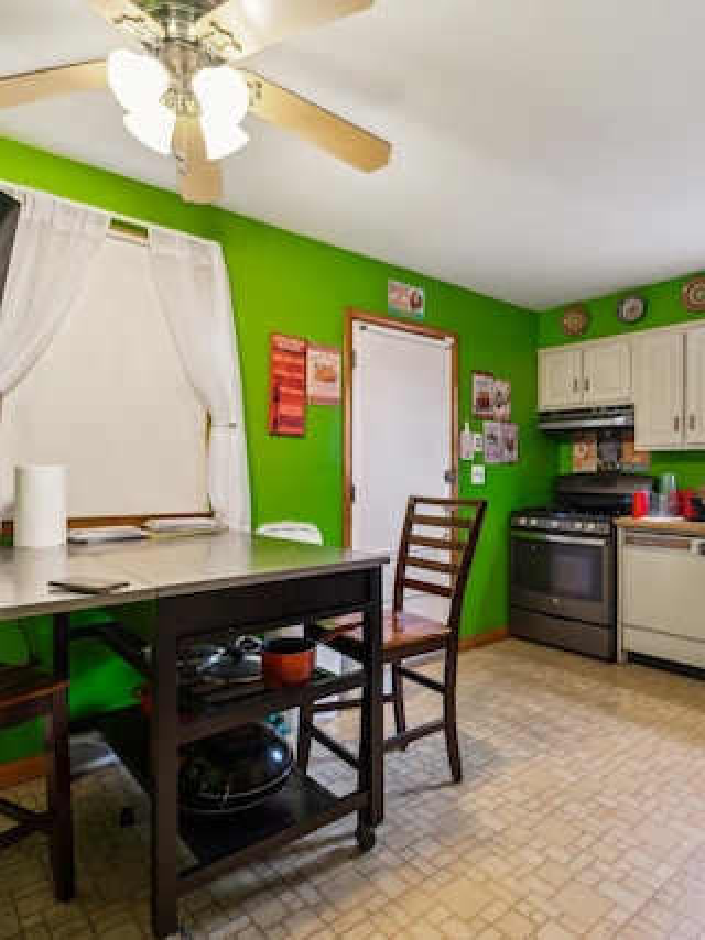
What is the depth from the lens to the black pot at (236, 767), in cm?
169.4
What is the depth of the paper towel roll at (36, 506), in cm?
198.0
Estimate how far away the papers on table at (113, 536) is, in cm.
220.3
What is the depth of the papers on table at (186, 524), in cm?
243.9
